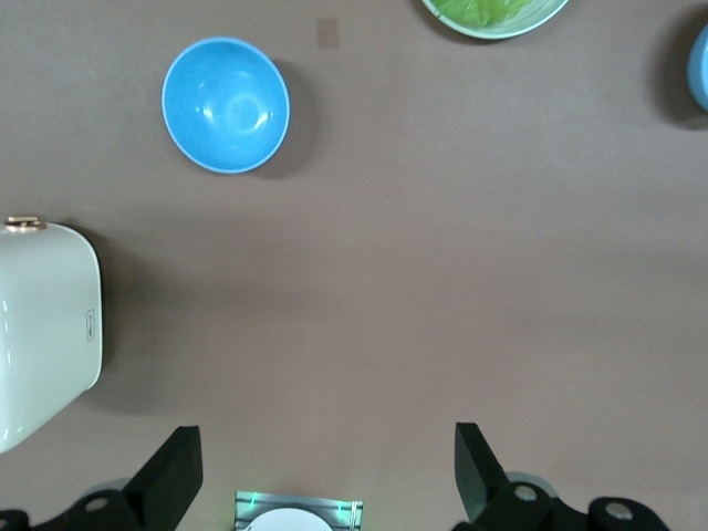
**Question:** If I'm looking through this camera, how far away is the point at (663, 126)?
**Answer:** 19.8 in

**Question:** How far does the point at (377, 277) lie from the point of view of this shot?
**Answer:** 21.8 in

**Question:** Determine whether the point at (289, 267) is positioned at a distance of less than 50 in from the camera. Return a boolean.
**Answer:** true

**Question:** What is the distance between the camera and the point at (345, 493)?
**Answer:** 25.3 in

**Question:** Estimate how far from the lens the point at (183, 236) is.
**Answer:** 21.3 in

**Question:** Guess how far the point at (83, 77) is from the lens.
**Answer:** 19.3 in

**Question:** How far is the point at (657, 131) from me, looking through this camera?
**Answer:** 19.8 in

